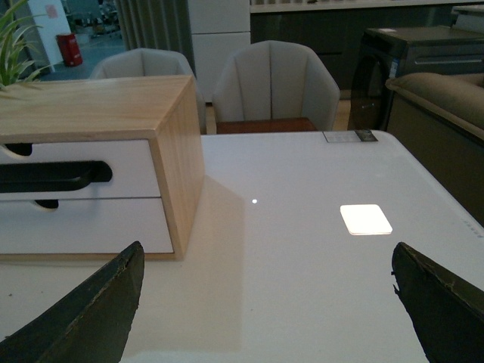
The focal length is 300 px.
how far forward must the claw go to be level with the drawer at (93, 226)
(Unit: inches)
Approximately 10.0 inches.
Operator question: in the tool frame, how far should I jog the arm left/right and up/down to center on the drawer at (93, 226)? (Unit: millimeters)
Left by 215 millimeters and down by 188 millimeters.
